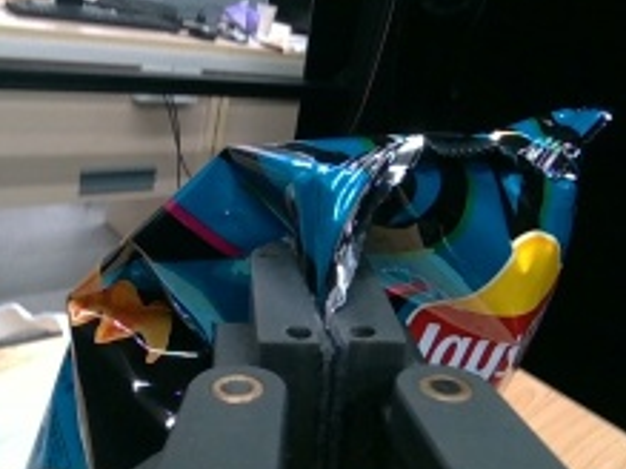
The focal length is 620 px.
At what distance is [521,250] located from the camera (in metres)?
0.131

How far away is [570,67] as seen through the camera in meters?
1.317

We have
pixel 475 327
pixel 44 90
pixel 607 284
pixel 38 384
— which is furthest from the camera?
pixel 607 284

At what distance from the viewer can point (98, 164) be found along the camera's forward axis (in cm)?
149.2

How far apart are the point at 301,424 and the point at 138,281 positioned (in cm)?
7.2

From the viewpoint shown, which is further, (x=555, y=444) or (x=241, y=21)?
(x=241, y=21)

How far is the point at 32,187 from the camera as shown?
141.5 centimetres

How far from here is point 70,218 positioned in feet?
7.016

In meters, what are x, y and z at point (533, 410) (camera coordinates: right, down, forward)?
(0.195, 0.158, 0.579)

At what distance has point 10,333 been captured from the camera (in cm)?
43.8

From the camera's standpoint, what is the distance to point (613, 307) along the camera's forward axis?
1.285 meters

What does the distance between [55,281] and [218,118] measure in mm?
670

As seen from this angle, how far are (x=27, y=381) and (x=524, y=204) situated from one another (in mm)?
313

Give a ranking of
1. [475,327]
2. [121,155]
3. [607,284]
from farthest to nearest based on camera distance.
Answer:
1. [121,155]
2. [607,284]
3. [475,327]

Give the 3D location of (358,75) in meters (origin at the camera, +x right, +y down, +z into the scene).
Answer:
(0.101, -0.370, 1.486)

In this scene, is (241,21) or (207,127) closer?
(207,127)

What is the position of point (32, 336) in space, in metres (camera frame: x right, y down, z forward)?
(-0.206, 0.074, 0.432)

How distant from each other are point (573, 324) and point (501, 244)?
1.323 meters

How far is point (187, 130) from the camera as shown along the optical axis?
160.2cm

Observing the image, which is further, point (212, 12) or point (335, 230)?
point (212, 12)

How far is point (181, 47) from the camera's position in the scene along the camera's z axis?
4.725 feet

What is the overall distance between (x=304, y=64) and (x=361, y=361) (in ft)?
4.649

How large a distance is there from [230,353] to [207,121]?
5.225ft
